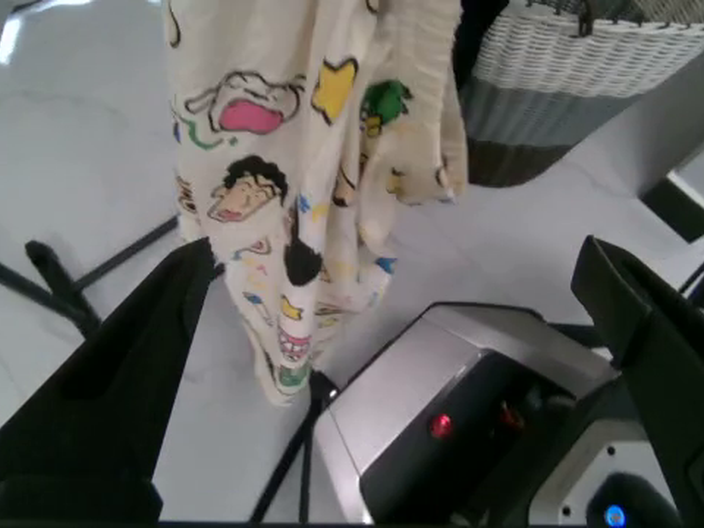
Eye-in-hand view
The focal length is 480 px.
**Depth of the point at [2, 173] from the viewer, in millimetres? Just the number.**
997

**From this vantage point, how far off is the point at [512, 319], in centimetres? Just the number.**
69.6

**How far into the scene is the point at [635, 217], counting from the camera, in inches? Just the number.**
41.4

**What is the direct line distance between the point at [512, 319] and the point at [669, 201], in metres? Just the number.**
0.579

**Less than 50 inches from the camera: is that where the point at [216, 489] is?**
yep

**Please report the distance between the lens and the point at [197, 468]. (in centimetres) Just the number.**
79.8

